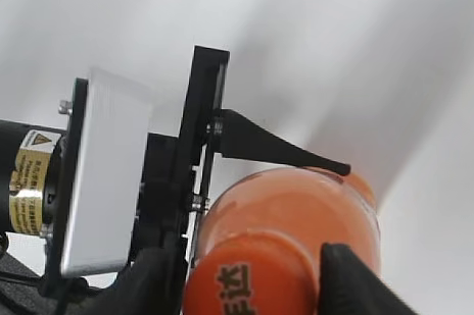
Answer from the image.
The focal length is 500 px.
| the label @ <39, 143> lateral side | left |
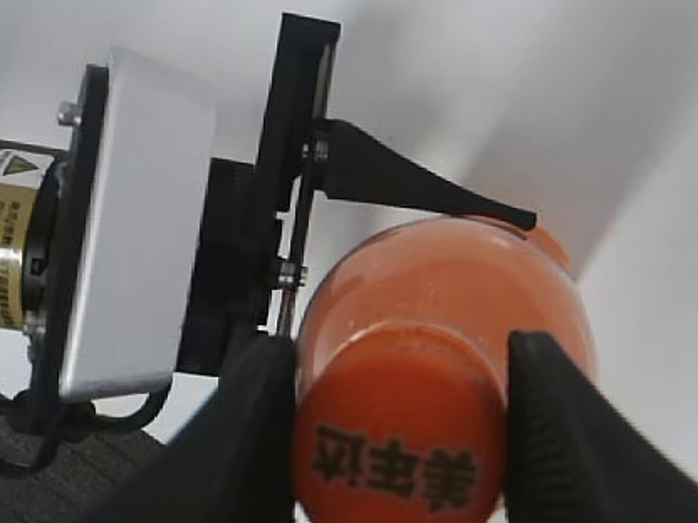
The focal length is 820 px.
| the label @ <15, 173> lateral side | left |
